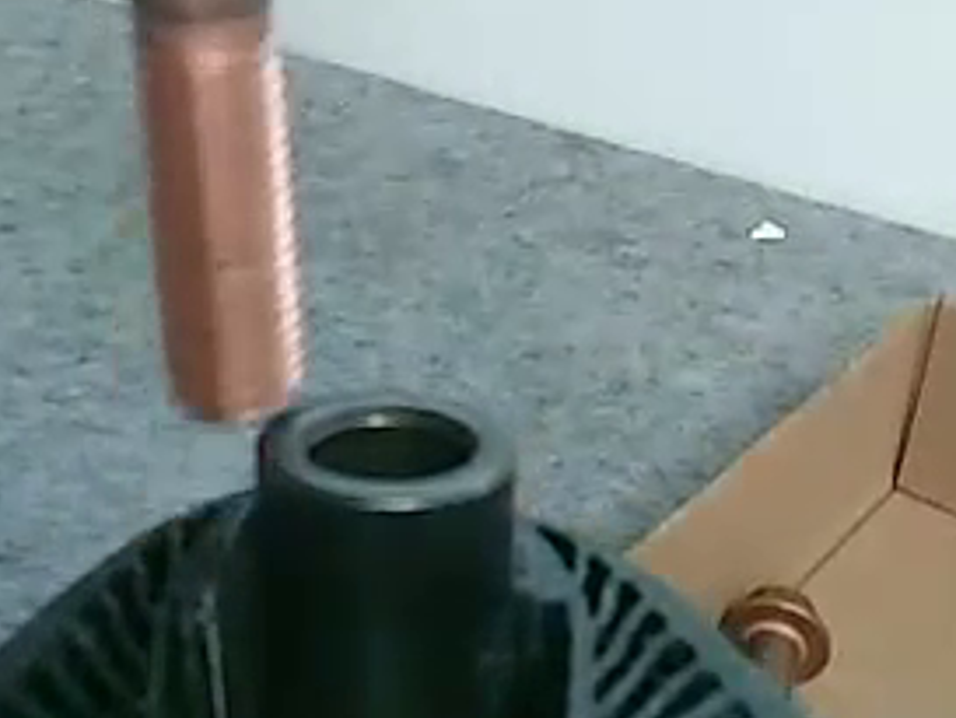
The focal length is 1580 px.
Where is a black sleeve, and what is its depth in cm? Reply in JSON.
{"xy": [372, 712], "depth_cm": 11.1}
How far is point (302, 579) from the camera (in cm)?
11.0
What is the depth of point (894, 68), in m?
0.475
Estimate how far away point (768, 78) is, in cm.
49.7
